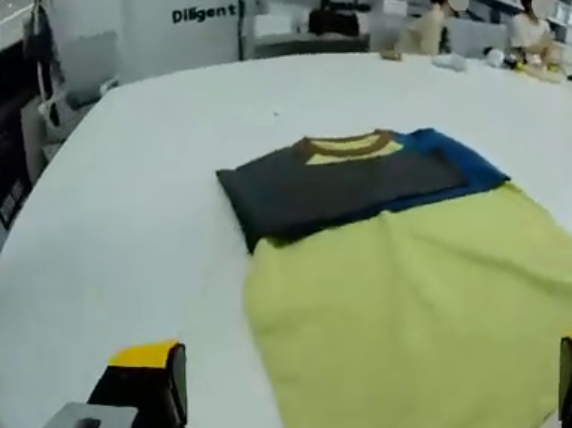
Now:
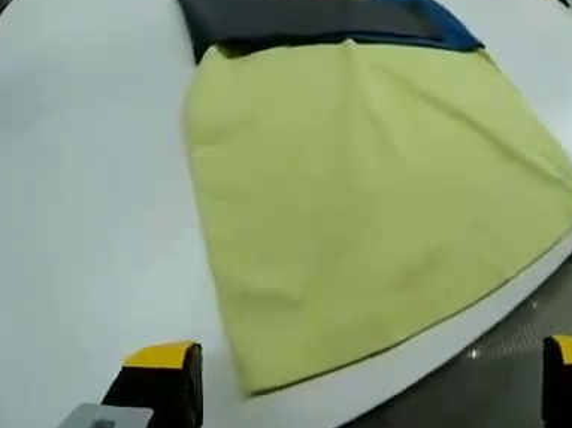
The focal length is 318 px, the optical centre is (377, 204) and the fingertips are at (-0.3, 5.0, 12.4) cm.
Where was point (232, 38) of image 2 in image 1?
[278, 228]
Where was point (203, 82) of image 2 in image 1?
[259, 276]
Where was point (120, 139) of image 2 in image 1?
[189, 328]
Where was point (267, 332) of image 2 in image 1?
out of view
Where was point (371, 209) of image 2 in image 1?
[422, 375]
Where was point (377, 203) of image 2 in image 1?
[427, 369]
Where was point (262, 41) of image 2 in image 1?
[305, 227]
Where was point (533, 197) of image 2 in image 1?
out of view
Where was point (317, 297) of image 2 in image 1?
out of view
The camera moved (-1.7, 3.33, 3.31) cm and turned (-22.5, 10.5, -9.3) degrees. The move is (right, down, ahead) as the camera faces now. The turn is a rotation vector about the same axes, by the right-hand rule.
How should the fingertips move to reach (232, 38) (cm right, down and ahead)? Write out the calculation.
In image 1: (278, 228)
Lens distortion: too large to triangulate
Depth ≈ 21.3 cm
Right of the camera ≈ -11.8 cm
Down from the camera ≈ -13.6 cm
Offset = (right, down, depth) − fingertips = (-11.8, -13.6, 21.3) − (-0.3, 5.0, 12.4) = (-11.5, -18.6, 8.9) cm
Between the fingers? no
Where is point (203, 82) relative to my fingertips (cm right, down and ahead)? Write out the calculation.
In image 1: (259, 276)
Lens distortion: too large to triangulate
Depth ≈ 19.5 cm
Right of the camera ≈ -12.7 cm
Down from the camera ≈ -8.9 cm
Offset = (right, down, depth) − fingertips = (-12.7, -8.9, 19.5) − (-0.3, 5.0, 12.4) = (-12.4, -13.9, 7.1) cm
Between the fingers? no
